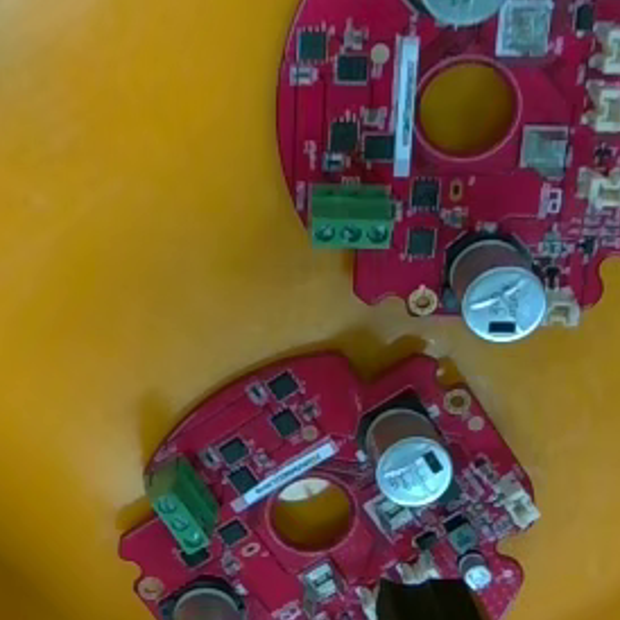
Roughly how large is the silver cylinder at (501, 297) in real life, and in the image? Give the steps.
Actual size ≈ 2.0 cm
Edge pixels: (480, 241), (516, 337)
Size in the image = sqrt((516 - 480)^2 + (337 - 241)^2) = 103 px
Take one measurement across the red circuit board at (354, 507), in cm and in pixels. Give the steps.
Actual size ≈ 9.1 cm
Edge pixels: (155, 616), (495, 430)
Size in the image = sqrt((495 - 155)^2 + (616 - 430)^2) = 388 px
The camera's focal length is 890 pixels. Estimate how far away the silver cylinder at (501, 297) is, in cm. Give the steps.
Distance from the camera = focal length * actual size / size in the image = 890 * 2.0 / 103 = 17.3 cm
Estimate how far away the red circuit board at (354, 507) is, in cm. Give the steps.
Distance from the camera = focal length * actual size / size in the image = 890 * 9.1 / 388 = 20.9 cm
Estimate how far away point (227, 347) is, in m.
0.20
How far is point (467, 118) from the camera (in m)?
0.18
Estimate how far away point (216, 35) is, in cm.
17.5
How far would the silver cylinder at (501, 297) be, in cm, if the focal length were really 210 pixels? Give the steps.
Distance from the camera = focal length * actual size / size in the image = 210 * 2.0 / 103 = 4.1 cm
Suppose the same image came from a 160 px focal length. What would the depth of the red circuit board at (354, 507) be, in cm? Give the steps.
Distance from the camera = focal length * actual size / size in the image = 160 * 9.1 / 388 = 3.8 cm
